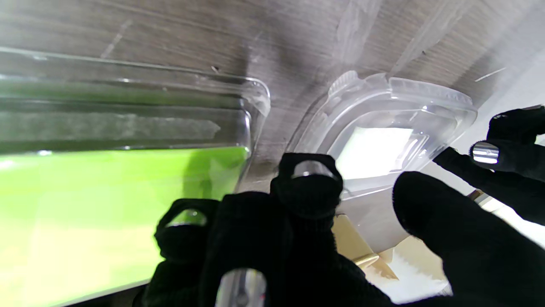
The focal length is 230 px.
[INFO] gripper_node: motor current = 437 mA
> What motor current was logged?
The logged motor current was 437 mA.
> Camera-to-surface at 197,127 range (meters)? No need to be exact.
roughly 0.09 metres
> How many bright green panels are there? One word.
One
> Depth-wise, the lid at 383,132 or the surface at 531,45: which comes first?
the lid at 383,132
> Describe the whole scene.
Black gripper fingers with shiny metallic patches reach in from the bottom and right over a greyish, wood-like surface. On the left is a clear plastic container with a bright green area, and on the right is a smaller clear plastic piece. Some tan, cardboard-like material is visible near the bottom right.
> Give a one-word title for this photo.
Packaging
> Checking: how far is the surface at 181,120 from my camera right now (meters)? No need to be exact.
roughly 0.09 metres
